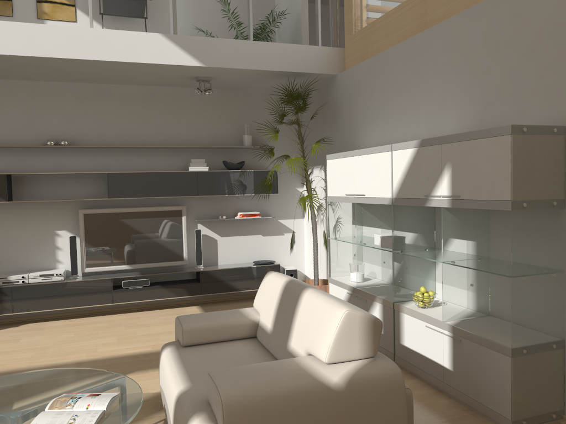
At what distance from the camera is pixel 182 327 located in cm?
316

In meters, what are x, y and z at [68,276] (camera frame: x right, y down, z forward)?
(-2.50, 0.75, 5.70)

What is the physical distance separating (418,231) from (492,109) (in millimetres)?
1098

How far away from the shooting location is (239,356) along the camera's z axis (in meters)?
2.96

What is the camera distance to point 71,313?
18.7 ft

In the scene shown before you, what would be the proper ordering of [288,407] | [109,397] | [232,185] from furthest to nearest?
[232,185], [109,397], [288,407]

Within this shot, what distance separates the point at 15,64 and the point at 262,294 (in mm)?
3493

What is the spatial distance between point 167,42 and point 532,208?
3738 mm

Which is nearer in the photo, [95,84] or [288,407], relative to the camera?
[288,407]

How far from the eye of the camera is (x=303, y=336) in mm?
2601

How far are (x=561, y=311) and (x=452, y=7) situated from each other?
95.0 inches

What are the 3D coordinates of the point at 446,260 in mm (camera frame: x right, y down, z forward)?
(1105, 331, 3315)

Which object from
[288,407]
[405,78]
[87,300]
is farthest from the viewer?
[87,300]

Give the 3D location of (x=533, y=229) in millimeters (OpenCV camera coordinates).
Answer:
(1415, 99, 2773)

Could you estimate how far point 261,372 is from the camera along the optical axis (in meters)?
2.30

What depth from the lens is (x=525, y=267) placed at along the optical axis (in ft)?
9.08

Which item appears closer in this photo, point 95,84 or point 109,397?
point 109,397

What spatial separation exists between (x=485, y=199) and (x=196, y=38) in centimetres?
340

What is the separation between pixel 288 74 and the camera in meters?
5.51

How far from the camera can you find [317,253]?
5.72 meters

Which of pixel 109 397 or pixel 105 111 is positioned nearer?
pixel 109 397

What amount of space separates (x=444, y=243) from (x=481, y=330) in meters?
0.60

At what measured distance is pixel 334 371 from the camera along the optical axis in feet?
7.57
